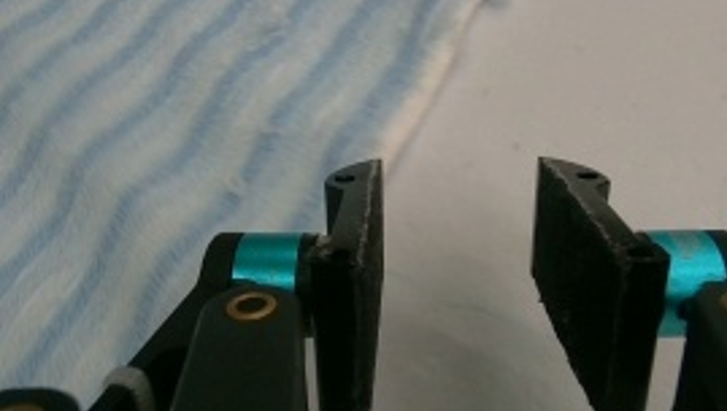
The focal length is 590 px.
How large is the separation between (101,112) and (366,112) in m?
0.073

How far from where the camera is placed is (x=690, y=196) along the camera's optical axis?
0.131 metres

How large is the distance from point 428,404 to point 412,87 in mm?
81

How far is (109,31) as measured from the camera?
181mm

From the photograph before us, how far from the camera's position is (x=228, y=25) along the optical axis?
0.177 m

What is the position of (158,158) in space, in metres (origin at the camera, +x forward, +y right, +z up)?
(0.154, -0.052, 0.012)

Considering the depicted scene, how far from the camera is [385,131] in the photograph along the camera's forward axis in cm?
15.0

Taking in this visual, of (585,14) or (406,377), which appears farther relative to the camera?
(585,14)

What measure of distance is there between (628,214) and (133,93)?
13.3 cm

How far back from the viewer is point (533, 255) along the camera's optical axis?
11.6cm

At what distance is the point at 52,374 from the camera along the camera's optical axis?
0.417 ft

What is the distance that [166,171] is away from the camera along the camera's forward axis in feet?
0.496

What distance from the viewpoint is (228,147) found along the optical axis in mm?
153

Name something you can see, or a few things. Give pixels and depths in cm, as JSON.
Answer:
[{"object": "towel", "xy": [101, 41], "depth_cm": 17.9}]

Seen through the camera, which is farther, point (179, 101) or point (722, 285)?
point (179, 101)

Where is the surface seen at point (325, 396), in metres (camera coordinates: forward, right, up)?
(0.077, -0.005, -0.025)

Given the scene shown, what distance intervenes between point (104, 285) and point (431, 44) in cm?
10.4

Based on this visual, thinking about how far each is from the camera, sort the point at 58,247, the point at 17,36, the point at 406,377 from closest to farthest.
the point at 406,377 < the point at 58,247 < the point at 17,36
